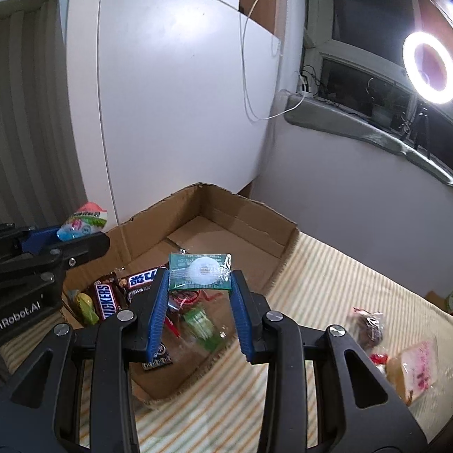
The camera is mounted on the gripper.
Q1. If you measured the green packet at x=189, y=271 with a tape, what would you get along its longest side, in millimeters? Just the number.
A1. 32

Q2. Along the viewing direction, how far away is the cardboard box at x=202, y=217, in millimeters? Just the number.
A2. 339

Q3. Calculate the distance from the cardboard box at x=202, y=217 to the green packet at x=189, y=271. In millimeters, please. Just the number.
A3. 231

